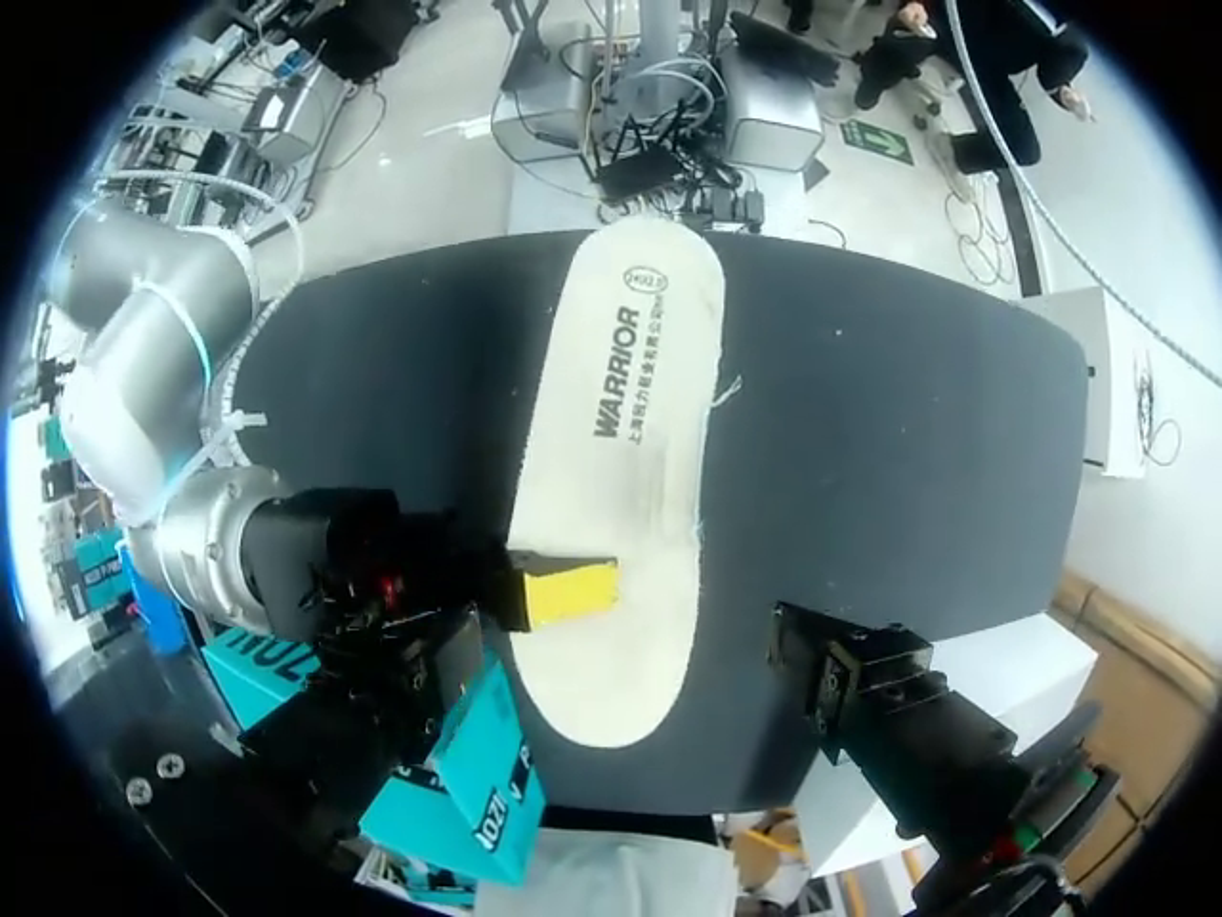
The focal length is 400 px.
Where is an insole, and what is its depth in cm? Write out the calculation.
Location: (608, 486)
Opposite edges: (522, 473), (697, 489)
Apparent span = √((697 − 522)² + (489 − 473)²) = 176 px
Physical span ≈ 6.8 cm
Depth = focal length × physical span / apparent span = 400 × 6.8 / 176 = 15.5 cm
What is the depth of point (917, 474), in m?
0.307
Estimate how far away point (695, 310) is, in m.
0.150
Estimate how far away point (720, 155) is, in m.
0.783
